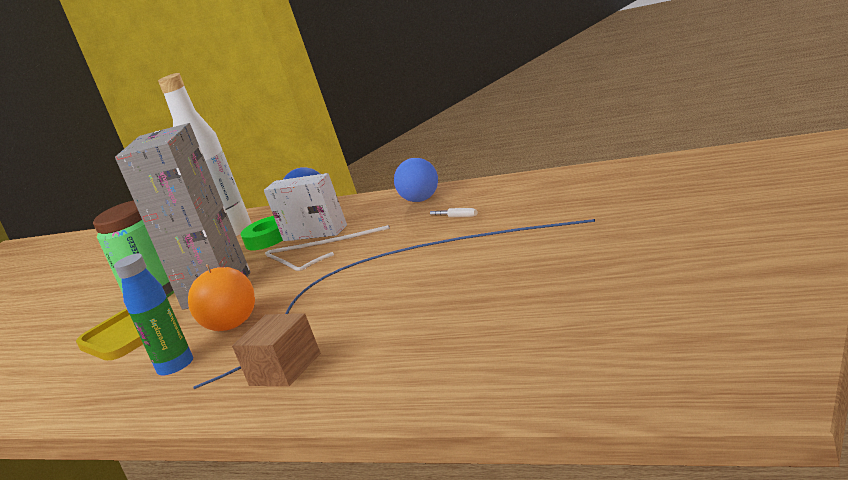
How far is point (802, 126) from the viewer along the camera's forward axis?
11.527ft

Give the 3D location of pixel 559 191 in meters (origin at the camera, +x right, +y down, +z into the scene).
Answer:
(0.161, -0.057, 1.291)

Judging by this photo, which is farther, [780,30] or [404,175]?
[780,30]

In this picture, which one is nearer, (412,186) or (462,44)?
(412,186)

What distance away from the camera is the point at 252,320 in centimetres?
122.1

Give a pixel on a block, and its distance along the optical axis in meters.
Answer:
[276,350], 1.035 meters

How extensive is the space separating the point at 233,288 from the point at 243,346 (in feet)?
0.48

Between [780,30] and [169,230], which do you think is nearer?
[169,230]

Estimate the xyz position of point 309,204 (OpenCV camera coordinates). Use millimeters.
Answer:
(-145, -45, 1380)

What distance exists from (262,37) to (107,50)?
0.65 metres

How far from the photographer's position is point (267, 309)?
1.24 m

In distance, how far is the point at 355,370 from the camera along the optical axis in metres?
1.04

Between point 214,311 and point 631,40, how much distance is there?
13.794ft

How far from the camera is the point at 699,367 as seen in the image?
2.828 ft

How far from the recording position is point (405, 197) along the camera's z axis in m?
1.39

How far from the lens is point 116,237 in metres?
1.32

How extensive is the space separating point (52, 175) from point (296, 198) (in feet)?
8.85

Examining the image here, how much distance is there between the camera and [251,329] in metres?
1.08
